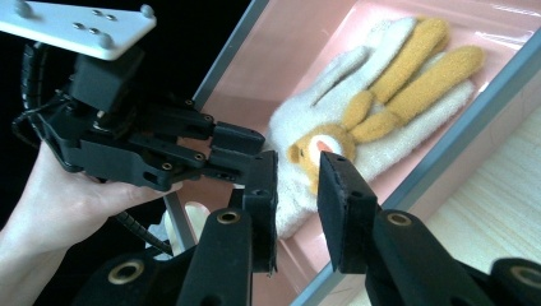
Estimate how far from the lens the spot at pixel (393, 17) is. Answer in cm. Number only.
23.4
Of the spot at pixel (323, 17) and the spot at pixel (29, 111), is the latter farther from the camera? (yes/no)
No.
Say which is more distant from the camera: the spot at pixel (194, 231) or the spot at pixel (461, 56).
spot at pixel (194, 231)
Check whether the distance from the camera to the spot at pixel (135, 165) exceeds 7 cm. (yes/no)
Yes.
